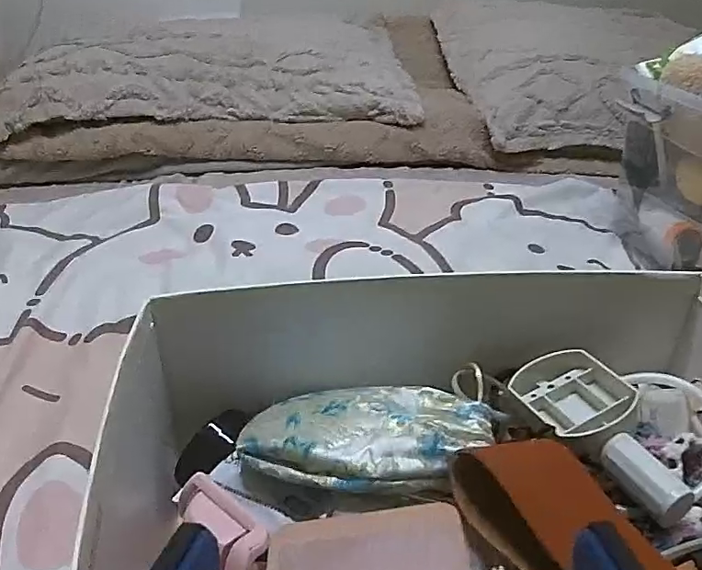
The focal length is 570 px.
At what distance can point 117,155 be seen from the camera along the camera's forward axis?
0.717 meters

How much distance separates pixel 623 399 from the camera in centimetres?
23.6

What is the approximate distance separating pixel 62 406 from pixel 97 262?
0.671 ft

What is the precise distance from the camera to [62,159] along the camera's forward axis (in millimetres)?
697

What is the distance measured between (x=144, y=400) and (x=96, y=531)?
0.277 ft

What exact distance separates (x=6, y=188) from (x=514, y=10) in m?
0.933

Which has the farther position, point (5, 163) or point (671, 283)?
point (5, 163)

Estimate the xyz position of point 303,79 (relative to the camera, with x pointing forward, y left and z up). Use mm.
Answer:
(801, 73, 307)

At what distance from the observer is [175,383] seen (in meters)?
0.264

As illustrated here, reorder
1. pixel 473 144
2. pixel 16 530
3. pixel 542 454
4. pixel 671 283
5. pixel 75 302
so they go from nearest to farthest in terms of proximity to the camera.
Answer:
pixel 542 454, pixel 16 530, pixel 671 283, pixel 75 302, pixel 473 144

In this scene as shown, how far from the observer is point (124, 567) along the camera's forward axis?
150mm

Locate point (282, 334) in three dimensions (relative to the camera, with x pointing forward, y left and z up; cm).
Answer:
(26.4, 3.2, -2.3)

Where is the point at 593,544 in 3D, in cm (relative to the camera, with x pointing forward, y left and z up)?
(9.1, -4.6, -4.8)

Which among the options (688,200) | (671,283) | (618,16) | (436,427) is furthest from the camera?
(618,16)

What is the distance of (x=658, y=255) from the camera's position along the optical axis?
0.544 m

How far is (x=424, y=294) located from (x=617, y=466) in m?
0.119

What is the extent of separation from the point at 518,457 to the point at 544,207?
0.533 metres

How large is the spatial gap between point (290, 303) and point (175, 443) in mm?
90

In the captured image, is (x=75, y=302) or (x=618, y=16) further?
(x=618, y=16)

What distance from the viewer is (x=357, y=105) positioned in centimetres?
78.6

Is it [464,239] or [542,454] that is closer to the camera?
[542,454]

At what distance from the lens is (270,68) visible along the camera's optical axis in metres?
0.809

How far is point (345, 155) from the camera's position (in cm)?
77.6
